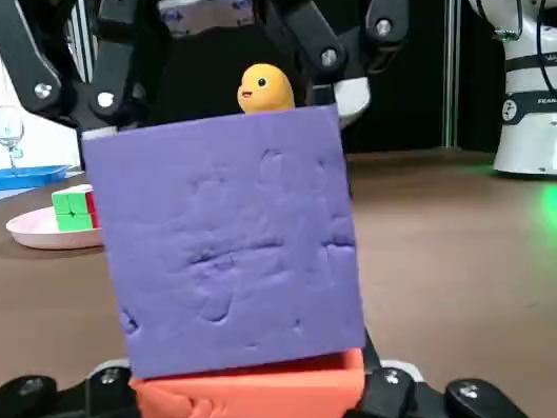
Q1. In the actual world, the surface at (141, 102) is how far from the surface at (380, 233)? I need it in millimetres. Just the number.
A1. 331

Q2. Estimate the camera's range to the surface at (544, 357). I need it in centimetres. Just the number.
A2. 20.3

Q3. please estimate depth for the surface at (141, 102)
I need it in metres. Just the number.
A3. 0.149

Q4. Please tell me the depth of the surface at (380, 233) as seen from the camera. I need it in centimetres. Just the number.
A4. 43.2

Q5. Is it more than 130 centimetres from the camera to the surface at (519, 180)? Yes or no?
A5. no

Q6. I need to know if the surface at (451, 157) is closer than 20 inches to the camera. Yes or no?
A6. no

